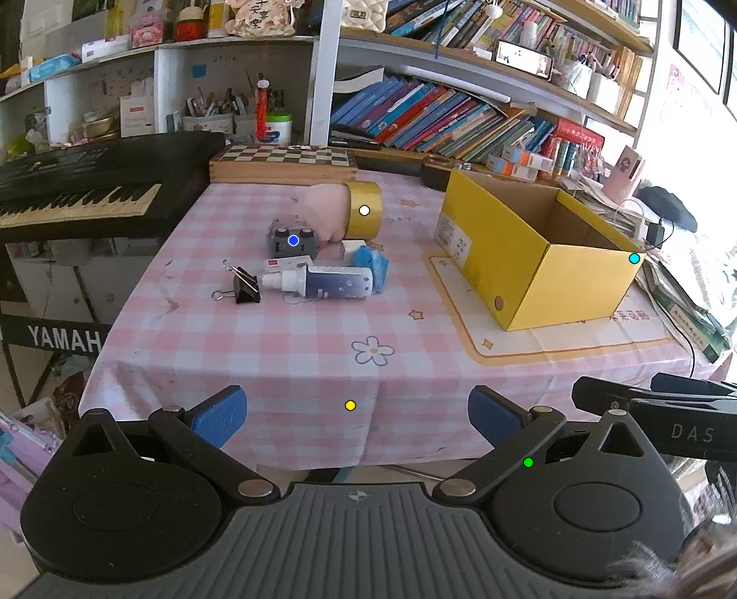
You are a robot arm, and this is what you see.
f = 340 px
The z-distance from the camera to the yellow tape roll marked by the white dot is 42 centimetres.
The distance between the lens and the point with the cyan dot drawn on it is 35 centimetres.
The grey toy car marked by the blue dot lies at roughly 40 centimetres from the camera.
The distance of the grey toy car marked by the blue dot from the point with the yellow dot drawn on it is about 20 centimetres.
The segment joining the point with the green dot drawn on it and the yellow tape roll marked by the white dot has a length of 39 centimetres.
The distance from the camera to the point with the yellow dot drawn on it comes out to 32 centimetres.
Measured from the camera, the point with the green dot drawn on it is 7 centimetres away.
